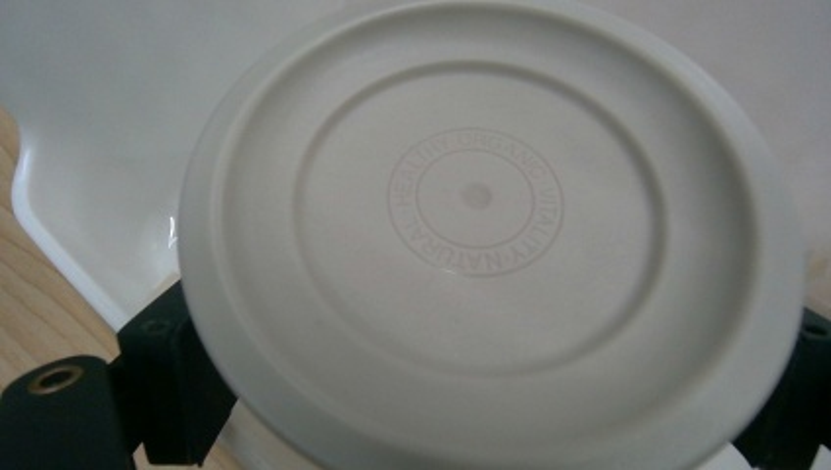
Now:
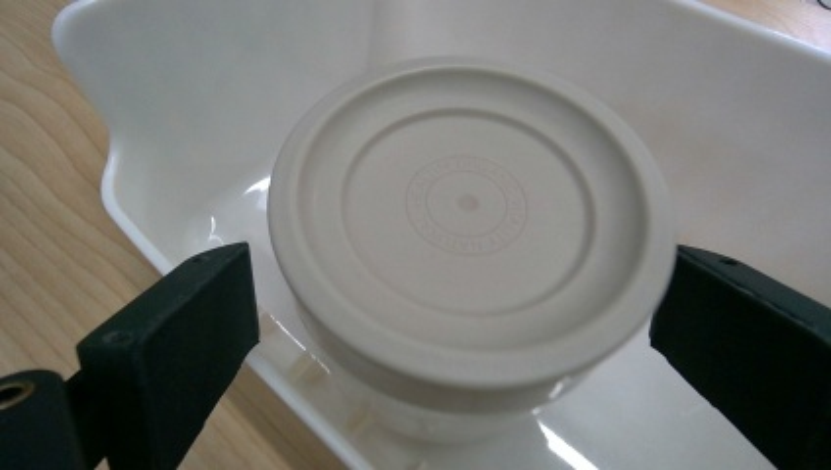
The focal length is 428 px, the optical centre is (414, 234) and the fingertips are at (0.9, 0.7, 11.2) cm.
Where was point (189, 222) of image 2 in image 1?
[142, 225]
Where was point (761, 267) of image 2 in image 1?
out of view
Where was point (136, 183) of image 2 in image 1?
[59, 186]
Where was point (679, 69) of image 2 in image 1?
out of view
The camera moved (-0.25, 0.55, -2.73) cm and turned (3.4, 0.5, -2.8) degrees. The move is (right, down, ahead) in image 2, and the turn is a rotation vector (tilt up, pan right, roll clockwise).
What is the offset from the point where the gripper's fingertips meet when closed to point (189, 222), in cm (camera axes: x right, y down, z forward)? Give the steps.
Same point in image 1: (142, 225)
Lens distortion: small
Corrected for the turn = (142, 225) rotated by (-3.4, -0.5, 2.8) degrees = (137, 237)
Parallax in x = 137 - 189 = -52 px
Pixels from centre = 137 - 414 = -277 px
Depth = (focal length × move right - pixels from centre × move ahead) / parallax = (428 × (-0.25) - (-277) × (-2.73)) / (-52) = (-107 - 756.21) / (-52) = -863.21 / (-52) = 16.6 cm
Right of the camera = (x - centre x) × depth / focal length = (189 - 414) × 16.6 / 428 = -8.7 cm
Down from the camera = (y - centre y) × depth / focal length = (222 - 234) × 16.6 / 428 = -0.5 cm
From the fingertips = (right, down, depth) - fingertips = (-8.7, -0.5, 16.6) - (0.9, 0.7, 11.2) = (-9.6, -1.2, 5.4) cm
If I closed now, would that point be between the fingertips? no
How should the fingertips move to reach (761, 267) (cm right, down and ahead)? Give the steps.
Same point in image 1: out of view, so can't triangulate
Depth ≈ 14.6 cm
Right of the camera ≈ 12.0 cm
Down from the camera ≈ 1.1 cm
From the fingertips = (right, down, depth) - fingertips = (12.0, 1.1, 14.6) - (0.9, 0.7, 11.2) = (11.1, 0.4, 3.4) cm
If I closed now, would that point be between the fingertips? no
